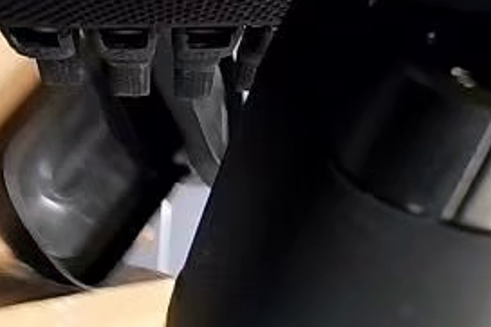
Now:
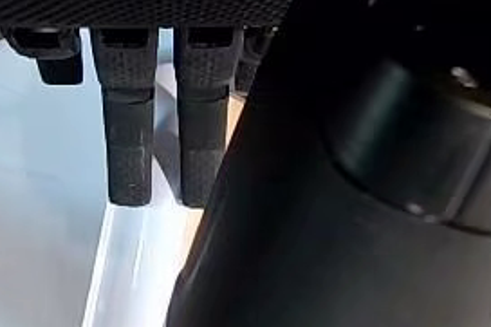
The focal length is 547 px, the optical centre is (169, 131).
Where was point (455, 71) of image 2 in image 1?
on the gripper
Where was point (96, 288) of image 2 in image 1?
out of view
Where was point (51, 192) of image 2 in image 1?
out of view
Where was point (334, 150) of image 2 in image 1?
on the gripper
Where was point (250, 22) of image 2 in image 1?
on the gripper
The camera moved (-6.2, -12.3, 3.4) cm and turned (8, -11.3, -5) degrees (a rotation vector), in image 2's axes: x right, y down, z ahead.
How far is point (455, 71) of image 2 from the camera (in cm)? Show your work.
Same point in image 1: it moves with the camera, so can't triangulate
Depth by eye ≈ 4.9 cm
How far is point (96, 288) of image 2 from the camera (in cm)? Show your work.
Same point in image 1: out of view, so can't triangulate
Depth by eye ≈ 19.8 cm
